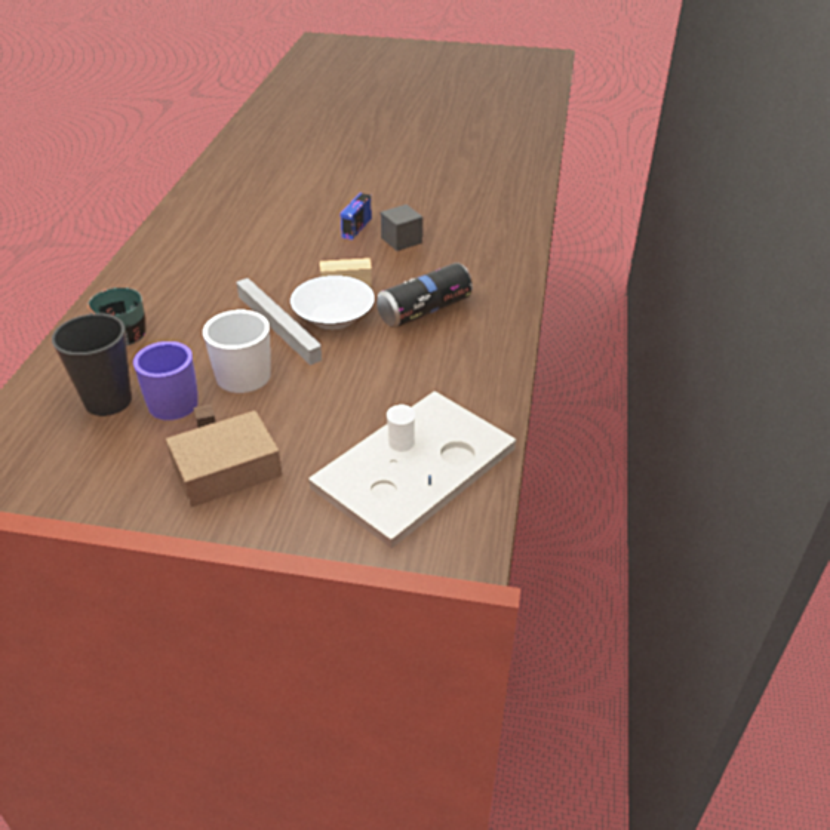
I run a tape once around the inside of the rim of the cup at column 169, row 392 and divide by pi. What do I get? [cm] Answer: 5.8cm
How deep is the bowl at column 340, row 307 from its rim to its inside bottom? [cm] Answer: 2.8cm
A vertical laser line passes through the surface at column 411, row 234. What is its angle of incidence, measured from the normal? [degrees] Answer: 90 deg
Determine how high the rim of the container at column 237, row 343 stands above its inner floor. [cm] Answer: 6.6cm
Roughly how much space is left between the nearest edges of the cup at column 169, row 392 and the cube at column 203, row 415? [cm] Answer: 1.5cm
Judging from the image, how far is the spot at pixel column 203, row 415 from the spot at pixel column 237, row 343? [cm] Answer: 13.8cm
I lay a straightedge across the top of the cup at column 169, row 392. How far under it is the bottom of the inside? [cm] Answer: 6.6cm
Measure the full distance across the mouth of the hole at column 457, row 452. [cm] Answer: 4.1cm
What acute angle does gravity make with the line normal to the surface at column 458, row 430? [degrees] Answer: 0 deg
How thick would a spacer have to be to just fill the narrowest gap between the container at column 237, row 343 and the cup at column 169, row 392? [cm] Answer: 2.4cm
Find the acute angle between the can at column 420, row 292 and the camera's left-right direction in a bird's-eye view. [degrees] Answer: 36 deg
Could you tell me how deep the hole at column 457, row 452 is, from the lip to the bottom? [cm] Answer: 1.1cm
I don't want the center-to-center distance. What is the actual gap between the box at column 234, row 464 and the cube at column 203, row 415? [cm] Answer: 3.5cm
